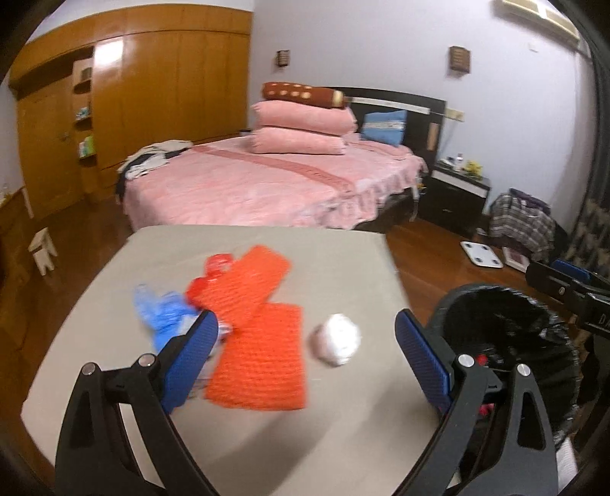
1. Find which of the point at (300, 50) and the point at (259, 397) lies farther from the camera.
point at (300, 50)
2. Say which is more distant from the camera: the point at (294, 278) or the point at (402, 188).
point at (402, 188)
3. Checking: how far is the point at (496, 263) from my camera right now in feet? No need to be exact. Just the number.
4
